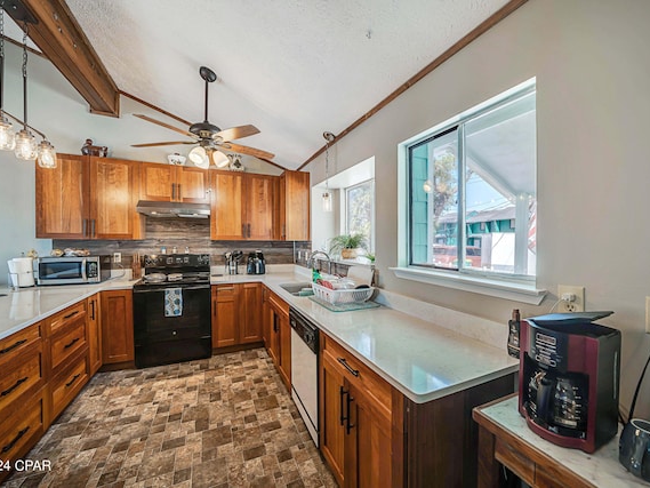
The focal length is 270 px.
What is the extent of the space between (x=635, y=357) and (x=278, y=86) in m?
2.50

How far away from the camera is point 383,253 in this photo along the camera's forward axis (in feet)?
6.53

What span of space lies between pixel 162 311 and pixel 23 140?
72.3 inches

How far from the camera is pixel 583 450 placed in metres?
0.66

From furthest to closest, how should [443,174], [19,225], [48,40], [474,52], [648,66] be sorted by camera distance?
[19,225] → [48,40] → [443,174] → [474,52] → [648,66]

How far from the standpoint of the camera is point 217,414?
2132mm

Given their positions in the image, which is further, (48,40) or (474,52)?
(48,40)

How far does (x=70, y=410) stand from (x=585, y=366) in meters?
3.24

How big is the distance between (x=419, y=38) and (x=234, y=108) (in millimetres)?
2023

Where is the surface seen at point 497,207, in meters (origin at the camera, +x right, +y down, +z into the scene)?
(0.89, -0.19, 1.36)

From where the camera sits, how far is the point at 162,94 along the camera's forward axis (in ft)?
10.0

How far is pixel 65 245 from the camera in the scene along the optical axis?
128 inches

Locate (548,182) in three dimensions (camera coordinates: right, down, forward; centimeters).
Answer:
(88, -24, 102)

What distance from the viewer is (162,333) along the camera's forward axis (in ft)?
9.78

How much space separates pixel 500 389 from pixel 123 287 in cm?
335

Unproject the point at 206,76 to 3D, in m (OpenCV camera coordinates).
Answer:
(-1.01, -1.45, 2.37)

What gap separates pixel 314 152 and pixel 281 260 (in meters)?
1.71

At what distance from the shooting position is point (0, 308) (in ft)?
6.58

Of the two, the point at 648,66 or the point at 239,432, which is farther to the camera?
the point at 239,432

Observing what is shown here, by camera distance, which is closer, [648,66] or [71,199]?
[648,66]

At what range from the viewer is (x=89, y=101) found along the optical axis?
299 centimetres

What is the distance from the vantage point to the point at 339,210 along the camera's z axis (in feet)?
10.8

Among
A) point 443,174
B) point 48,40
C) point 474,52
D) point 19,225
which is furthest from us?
point 19,225
